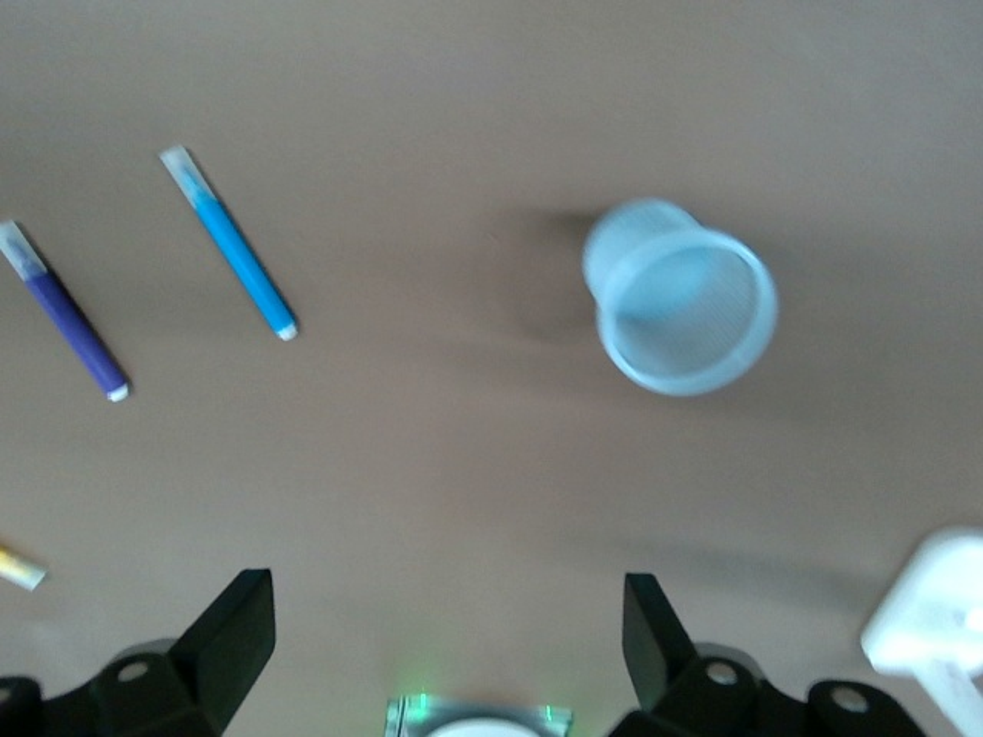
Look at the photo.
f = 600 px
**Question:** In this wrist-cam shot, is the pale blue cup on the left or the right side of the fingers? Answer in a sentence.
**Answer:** To grasp the pale blue cup, the jaws have to slide right.

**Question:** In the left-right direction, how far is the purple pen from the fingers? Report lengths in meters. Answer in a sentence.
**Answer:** The lateral offset of the purple pen from the gripper fingertips is 0.286 m to the left.

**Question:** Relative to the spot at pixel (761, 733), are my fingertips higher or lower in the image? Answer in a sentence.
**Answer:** The fingertips are higher in the image.

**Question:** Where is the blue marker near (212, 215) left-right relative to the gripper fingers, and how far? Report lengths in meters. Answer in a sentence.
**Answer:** Relative to the jaws, the side-to-side position of the blue marker near (212, 215) is 0.165 m to the left.

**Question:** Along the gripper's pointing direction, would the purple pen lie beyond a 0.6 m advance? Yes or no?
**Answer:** no

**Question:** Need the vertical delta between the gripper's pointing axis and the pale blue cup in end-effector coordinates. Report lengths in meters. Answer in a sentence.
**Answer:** Aligning the fingers with the pale blue cup, as seen in the wrist camera, takes a vertical move of 0.083 m up.

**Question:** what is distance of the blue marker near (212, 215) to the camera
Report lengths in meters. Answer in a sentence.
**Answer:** From the lens, the blue marker near (212, 215) is about 0.373 m away.

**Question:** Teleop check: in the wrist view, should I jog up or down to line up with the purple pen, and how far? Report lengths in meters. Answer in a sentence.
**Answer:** Relative to where the jaws point in the wrist view, the purple pen is 0.088 m up.

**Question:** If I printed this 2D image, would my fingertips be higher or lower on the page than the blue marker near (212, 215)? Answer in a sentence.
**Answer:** The fingertips are lower in the 2D image.

